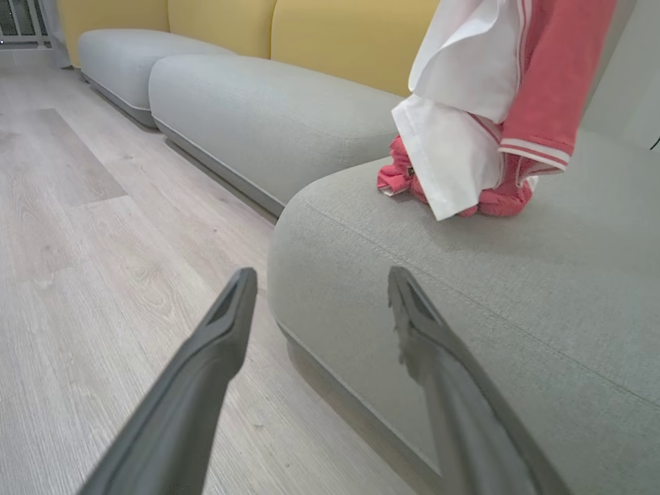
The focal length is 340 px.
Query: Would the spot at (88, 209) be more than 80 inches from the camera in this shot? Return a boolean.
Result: false
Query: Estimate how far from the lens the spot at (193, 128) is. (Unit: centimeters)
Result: around 121.6 centimeters
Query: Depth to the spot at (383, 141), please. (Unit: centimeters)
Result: around 80.5 centimeters
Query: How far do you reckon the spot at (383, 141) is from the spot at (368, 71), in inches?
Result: around 25.2 inches
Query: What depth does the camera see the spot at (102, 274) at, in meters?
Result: around 0.792 meters
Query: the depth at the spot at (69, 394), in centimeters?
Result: around 55.1 centimeters
